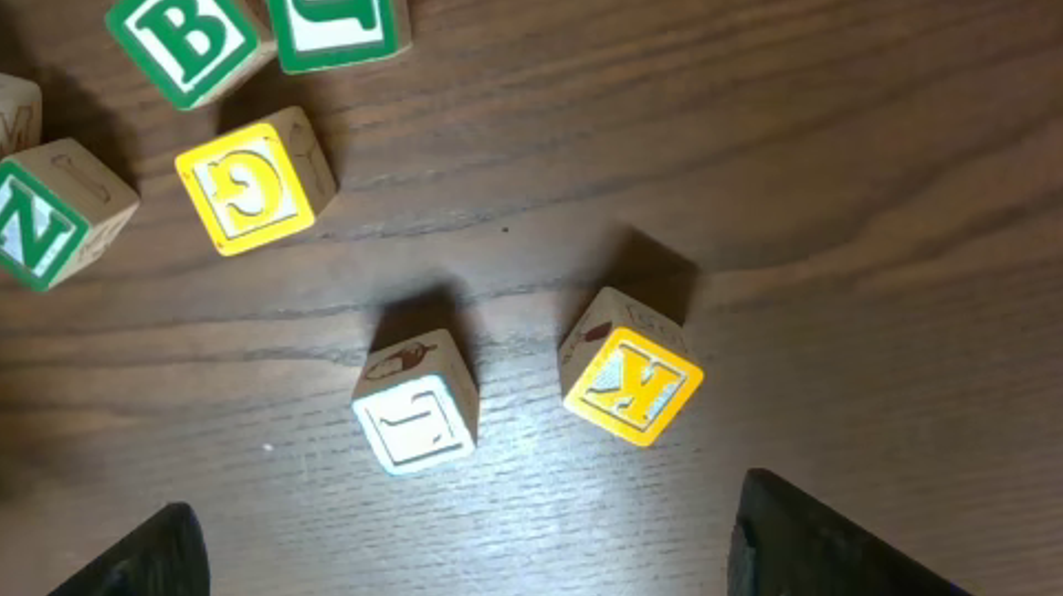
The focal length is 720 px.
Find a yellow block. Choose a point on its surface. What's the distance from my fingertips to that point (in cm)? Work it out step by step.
Where the fingertips would meet: at (446, 547), depth ≈ 9.5 cm
Yellow block: at (635, 387), depth ≈ 20.5 cm
Forward = object depth − fingertip depth = 20.5 − 9.5 = 11.0 cm
Right of the fingertips ≈ 5.4 cm
Down from the fingertips ≈ -0.5 cm
Straight-line distance = √(forward² + right² + down²) = √(11.0² + 5.4² + (-0.5)²) = 12.3 cm
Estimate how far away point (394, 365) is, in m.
0.223
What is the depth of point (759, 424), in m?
0.241
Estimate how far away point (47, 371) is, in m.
0.253
